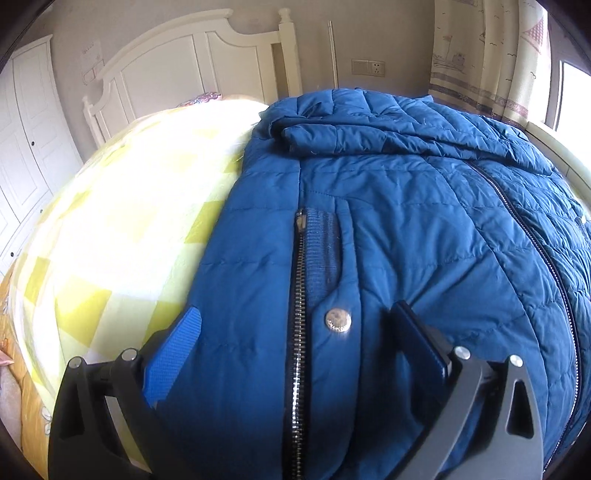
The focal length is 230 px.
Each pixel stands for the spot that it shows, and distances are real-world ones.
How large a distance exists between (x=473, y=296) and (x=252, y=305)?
0.397 ft

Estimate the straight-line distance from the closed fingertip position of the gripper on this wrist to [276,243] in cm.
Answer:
4.0

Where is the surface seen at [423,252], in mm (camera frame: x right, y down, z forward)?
(77, 5, 120)

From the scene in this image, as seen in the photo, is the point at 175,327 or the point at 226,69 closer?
the point at 175,327

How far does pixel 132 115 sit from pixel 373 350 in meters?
1.716

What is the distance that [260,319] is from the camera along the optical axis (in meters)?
0.110

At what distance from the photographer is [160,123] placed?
33.4 centimetres

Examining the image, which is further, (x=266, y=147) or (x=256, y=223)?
(x=266, y=147)

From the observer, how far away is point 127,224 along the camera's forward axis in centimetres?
19.2

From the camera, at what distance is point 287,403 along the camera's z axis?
8.1 centimetres

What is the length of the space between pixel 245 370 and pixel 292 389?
0.92 inches

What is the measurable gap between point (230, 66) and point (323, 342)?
50.34 inches

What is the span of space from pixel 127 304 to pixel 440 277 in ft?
0.704

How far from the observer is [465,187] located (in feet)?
0.528

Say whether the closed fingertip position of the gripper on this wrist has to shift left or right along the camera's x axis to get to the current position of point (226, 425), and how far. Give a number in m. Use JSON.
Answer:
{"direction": "left", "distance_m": 0.030}

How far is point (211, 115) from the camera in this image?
372mm

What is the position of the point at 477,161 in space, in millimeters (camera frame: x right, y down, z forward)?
(224, -100, 200)

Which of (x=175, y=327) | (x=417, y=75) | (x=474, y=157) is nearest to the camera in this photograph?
(x=175, y=327)

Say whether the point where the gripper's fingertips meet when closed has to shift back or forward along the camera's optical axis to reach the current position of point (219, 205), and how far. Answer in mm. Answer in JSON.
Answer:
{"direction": "forward", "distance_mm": 75}

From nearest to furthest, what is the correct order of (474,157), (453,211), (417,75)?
(453,211), (474,157), (417,75)

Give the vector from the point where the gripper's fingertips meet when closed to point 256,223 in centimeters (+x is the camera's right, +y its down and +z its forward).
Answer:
(-2.7, -4.9, 3.0)

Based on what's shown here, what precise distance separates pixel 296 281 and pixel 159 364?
8.3cm

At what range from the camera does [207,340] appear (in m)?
0.103

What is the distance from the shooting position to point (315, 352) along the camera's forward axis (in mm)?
96

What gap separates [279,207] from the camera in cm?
17.0

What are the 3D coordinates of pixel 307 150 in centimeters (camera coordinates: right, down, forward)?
(1.2, -9.0, 20.9)
